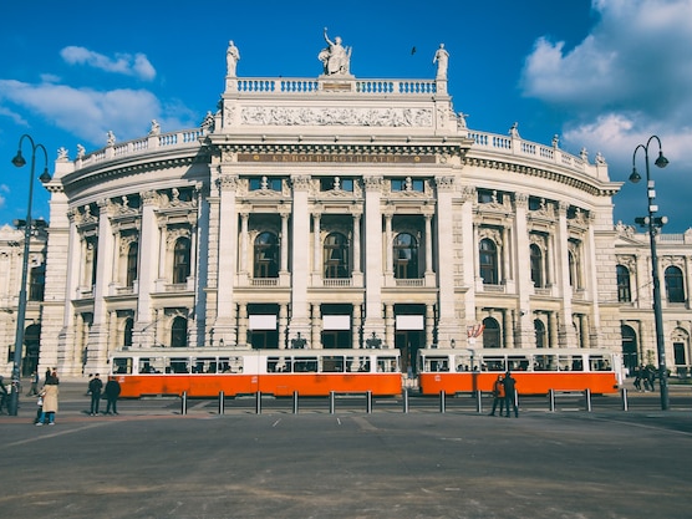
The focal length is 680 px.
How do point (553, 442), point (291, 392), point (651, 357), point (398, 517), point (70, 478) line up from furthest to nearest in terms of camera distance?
point (651, 357), point (291, 392), point (553, 442), point (70, 478), point (398, 517)

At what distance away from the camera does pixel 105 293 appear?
5476 cm

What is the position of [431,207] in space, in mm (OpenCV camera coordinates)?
(6305, -3870, 50710)

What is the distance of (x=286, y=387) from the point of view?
37680mm

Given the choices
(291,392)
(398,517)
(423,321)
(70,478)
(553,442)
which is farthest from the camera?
(423,321)

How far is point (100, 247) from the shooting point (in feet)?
182

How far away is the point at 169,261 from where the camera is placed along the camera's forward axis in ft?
176

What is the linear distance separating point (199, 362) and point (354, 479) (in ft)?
88.5

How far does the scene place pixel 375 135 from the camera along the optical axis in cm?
5009

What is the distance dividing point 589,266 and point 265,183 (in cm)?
3042

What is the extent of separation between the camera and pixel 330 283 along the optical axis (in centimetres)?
4971

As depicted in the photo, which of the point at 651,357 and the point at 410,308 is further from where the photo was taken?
the point at 651,357

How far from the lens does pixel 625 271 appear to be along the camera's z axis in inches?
2810

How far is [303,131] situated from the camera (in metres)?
50.1

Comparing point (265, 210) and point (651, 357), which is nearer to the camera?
point (265, 210)

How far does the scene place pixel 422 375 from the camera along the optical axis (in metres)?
39.2

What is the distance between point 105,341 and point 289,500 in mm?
47746

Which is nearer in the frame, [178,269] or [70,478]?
[70,478]

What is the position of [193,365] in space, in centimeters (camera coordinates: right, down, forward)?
(-837, 581, 3746)

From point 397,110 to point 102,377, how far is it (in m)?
30.3

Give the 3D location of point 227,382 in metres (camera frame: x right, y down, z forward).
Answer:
(-6.51, 6.75, 37.39)

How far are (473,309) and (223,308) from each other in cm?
1865

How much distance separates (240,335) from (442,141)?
20.3m
